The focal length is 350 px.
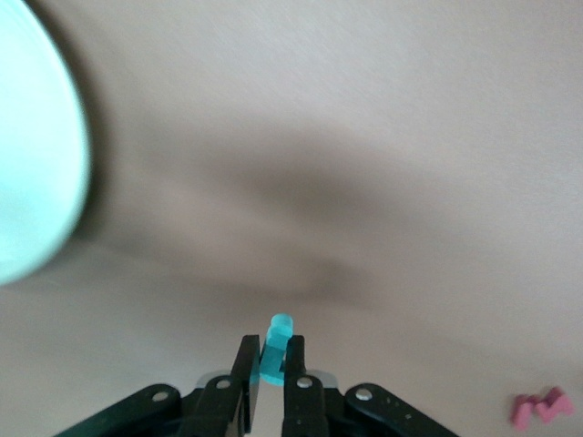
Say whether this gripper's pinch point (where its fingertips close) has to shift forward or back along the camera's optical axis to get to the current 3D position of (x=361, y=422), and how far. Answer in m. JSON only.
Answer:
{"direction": "back", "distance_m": 0.061}

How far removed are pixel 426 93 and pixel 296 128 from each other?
0.07 metres

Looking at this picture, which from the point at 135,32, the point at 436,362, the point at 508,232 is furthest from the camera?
the point at 436,362

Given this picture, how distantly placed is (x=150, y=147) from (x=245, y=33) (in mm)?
85

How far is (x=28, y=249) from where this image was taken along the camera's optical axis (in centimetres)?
20.9

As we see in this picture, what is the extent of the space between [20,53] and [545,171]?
302 mm

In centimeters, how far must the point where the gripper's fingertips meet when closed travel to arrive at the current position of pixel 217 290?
8.8

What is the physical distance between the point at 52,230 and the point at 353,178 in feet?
0.59

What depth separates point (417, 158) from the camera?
0.21 meters

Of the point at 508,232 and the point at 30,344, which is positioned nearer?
the point at 508,232

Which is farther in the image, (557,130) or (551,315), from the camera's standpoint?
(551,315)

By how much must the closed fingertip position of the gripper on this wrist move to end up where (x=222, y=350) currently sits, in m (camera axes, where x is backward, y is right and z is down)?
(-0.092, -0.042, 0.031)

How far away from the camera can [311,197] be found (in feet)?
0.71

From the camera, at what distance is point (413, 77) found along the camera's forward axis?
19.4 cm

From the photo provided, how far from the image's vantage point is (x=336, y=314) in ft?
0.80

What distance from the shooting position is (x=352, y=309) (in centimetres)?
24.3

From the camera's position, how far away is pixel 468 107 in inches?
7.79

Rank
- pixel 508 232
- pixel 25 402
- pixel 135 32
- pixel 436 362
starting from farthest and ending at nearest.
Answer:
pixel 25 402 → pixel 436 362 → pixel 508 232 → pixel 135 32

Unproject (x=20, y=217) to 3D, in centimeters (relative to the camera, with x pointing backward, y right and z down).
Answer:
(-21.4, -16.8, -0.3)

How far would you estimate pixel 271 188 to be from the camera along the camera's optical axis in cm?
21.6

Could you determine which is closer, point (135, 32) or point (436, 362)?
point (135, 32)

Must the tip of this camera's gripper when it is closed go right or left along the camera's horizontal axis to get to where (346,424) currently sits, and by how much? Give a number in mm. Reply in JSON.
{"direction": "right", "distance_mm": 26}

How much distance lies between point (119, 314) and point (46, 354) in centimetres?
7.2

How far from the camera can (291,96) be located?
19.8 centimetres

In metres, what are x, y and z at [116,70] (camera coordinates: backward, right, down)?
(-0.195, -0.099, -0.085)

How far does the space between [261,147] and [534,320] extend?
22.0 centimetres

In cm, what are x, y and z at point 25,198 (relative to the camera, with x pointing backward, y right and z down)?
(-21.2, -16.2, -1.4)
